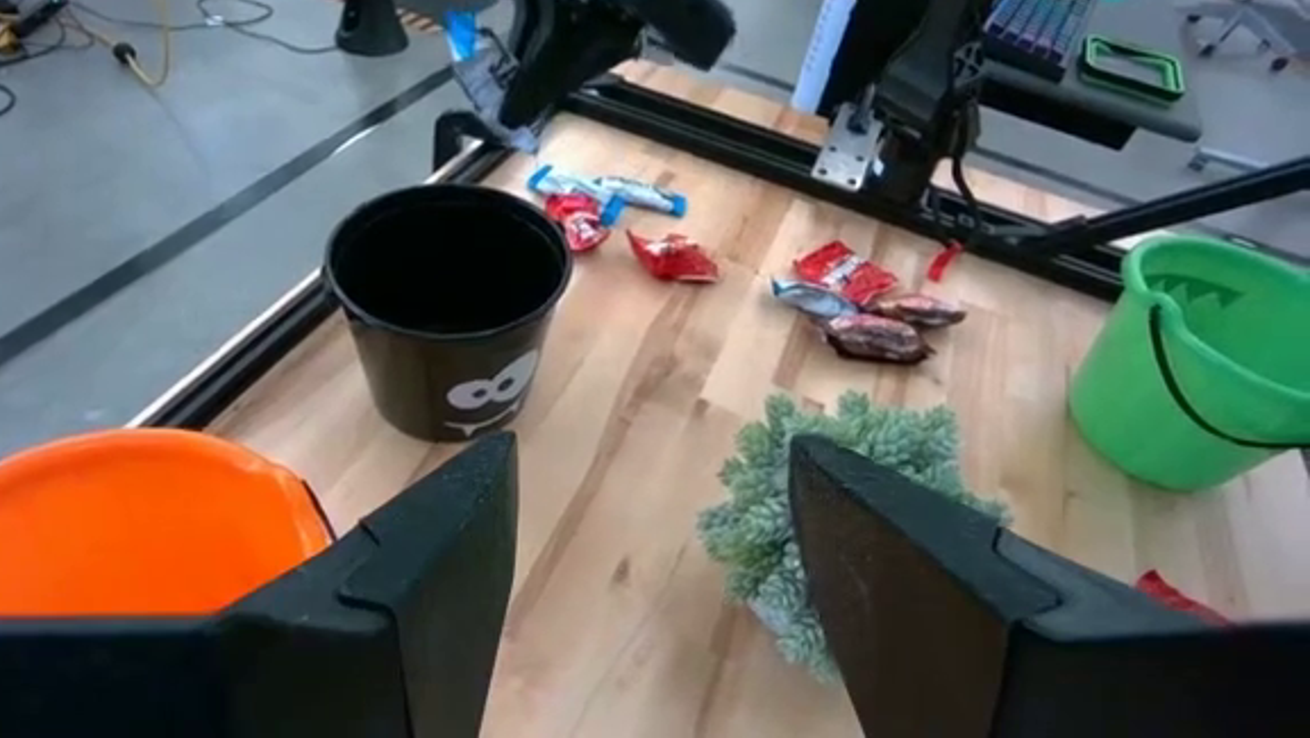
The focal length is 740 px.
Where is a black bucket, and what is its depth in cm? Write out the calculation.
Pixel: (446, 309)
Opposite edges: (415, 186), (510, 419)
Size in the image = sqrt((510 - 415)^2 + (419 - 186)^2) = 252 px
Physical size: about 16.6 cm
Distance from the camera = focal length * physical size / size in the image = 740 * 16.6 / 252 = 48.7 cm
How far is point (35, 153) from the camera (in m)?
2.029
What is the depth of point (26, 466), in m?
0.290
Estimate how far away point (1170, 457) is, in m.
0.501
